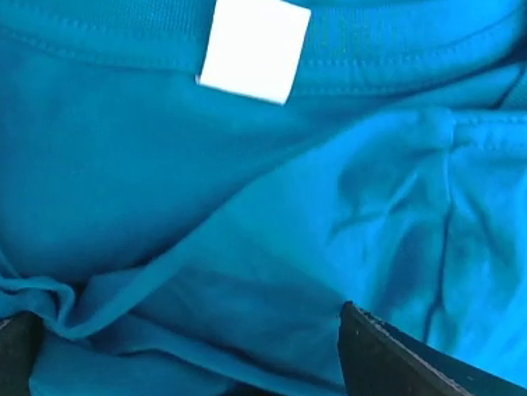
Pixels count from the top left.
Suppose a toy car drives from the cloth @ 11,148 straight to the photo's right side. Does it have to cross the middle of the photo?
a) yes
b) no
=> a
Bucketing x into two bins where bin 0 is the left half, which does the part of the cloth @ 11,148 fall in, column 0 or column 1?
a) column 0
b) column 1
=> a
